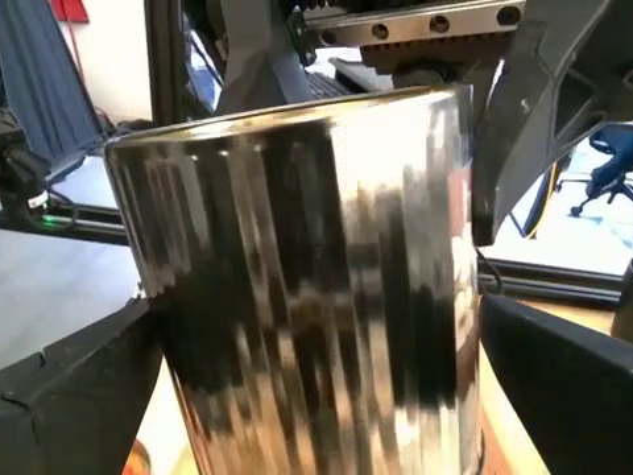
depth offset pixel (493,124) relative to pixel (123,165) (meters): 0.028
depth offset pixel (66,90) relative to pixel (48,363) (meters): 2.739
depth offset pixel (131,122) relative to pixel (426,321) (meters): 3.376
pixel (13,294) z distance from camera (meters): 1.676
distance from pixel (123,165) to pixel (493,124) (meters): 0.083
